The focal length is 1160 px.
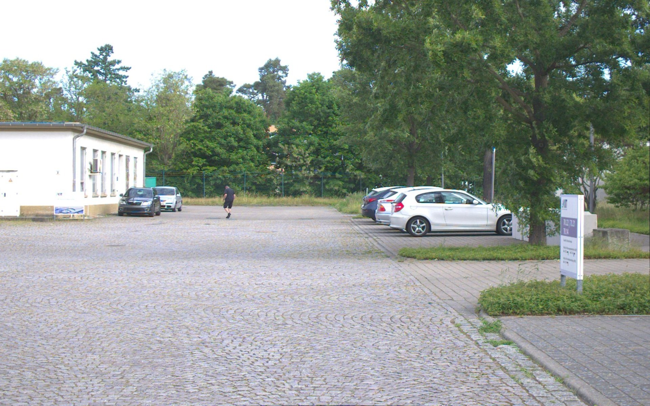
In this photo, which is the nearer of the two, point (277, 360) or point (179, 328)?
point (277, 360)

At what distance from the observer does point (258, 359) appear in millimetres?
10146

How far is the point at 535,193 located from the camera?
23771 millimetres

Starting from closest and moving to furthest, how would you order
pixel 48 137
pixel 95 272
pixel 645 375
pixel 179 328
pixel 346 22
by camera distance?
1. pixel 645 375
2. pixel 179 328
3. pixel 95 272
4. pixel 346 22
5. pixel 48 137

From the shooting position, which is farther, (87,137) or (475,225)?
(87,137)

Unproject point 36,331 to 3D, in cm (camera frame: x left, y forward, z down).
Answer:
(297, 1205, 137)

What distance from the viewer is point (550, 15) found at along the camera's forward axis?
70.9 ft

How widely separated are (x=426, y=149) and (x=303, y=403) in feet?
150

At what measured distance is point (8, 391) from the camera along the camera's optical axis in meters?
8.65

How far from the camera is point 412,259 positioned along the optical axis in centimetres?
2358

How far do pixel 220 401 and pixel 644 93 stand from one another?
18.3m

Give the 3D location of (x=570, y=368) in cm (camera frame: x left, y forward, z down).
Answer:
(-202, 946, 137)

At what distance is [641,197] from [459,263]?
1927 centimetres

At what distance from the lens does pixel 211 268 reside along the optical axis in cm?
2105

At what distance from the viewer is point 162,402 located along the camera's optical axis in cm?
820

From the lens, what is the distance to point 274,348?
424 inches

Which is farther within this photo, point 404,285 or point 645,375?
point 404,285

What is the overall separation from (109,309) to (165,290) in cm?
256

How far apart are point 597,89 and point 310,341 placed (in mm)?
13121

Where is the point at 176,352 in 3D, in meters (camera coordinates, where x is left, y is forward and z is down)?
(1.33, 10.54, 1.39)

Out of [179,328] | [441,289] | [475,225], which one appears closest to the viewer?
[179,328]

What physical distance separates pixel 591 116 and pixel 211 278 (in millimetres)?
8764

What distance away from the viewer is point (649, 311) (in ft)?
43.3
